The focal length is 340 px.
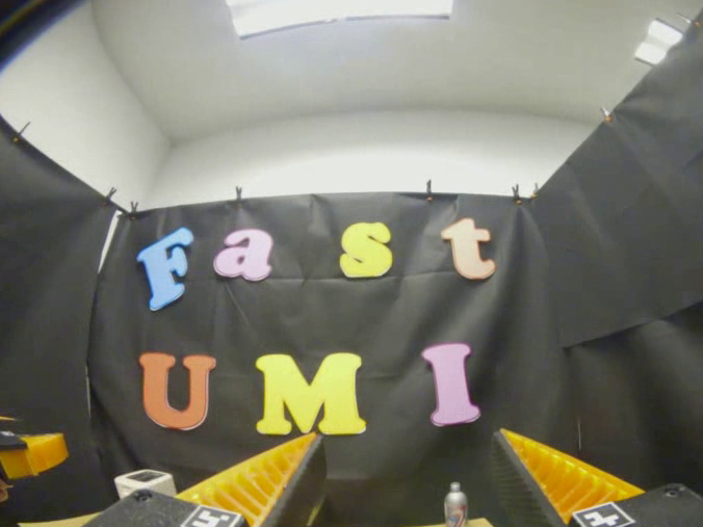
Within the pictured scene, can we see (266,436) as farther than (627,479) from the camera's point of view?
Yes

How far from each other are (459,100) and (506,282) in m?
1.82

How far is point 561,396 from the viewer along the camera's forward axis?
2.824 feet

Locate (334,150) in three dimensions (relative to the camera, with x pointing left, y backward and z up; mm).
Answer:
(120, -1890, 764)

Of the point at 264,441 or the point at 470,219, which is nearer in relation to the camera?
the point at 264,441

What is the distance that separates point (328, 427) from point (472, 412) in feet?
1.50

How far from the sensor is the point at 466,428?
2.859 feet

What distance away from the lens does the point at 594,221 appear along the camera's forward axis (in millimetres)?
852

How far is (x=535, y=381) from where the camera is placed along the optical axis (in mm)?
907

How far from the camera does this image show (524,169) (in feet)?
5.82

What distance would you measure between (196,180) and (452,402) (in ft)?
6.32

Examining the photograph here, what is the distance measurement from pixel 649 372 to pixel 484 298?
2.021 ft

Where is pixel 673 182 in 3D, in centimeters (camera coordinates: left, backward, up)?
(-78.4, -52.5, 28.2)

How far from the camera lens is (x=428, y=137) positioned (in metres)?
1.93

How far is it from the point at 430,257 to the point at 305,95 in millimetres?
1791

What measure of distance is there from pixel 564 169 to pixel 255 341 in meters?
1.30

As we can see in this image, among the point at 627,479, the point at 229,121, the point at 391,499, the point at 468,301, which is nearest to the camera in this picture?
the point at 627,479

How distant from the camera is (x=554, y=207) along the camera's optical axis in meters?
1.07

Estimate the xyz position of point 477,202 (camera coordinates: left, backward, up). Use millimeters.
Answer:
(-503, -1281, 296)

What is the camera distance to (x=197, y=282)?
1149mm

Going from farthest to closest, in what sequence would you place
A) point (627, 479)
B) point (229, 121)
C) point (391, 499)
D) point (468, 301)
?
point (229, 121) → point (468, 301) → point (391, 499) → point (627, 479)

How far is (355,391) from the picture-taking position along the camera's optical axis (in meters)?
0.96

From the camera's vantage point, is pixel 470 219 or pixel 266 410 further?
pixel 470 219
